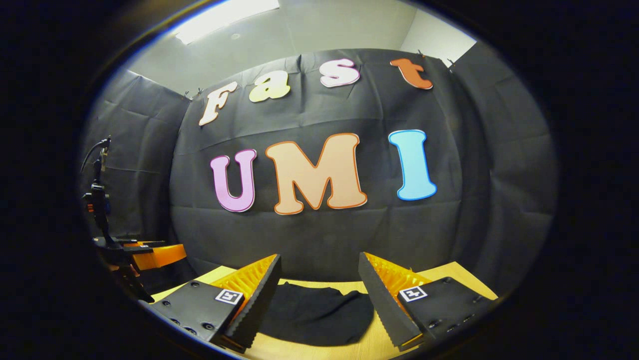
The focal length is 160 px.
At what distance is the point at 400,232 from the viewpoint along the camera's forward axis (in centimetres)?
53.3

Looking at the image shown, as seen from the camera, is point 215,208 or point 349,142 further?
point 215,208

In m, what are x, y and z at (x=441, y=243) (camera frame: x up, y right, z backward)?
(-0.217, 0.503, -0.486)

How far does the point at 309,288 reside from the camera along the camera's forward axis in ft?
1.748

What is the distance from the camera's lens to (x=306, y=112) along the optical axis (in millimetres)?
597

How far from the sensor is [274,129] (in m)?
0.621

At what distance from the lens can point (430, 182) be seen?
0.510 m

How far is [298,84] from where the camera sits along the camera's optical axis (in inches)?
23.93

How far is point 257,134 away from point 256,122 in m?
0.071

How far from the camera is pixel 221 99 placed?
0.692 m

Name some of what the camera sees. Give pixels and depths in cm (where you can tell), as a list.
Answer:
- garment [317, 315]: 35.0 cm
- desk [444, 274]

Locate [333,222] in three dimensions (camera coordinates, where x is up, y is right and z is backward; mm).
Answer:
(-108, 67, -585)

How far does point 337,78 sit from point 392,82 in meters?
0.261

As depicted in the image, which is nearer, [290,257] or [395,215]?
[395,215]

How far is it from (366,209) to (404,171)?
0.213 m

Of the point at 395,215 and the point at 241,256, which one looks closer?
the point at 395,215

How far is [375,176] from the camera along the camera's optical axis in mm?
556

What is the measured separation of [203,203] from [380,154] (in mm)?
812
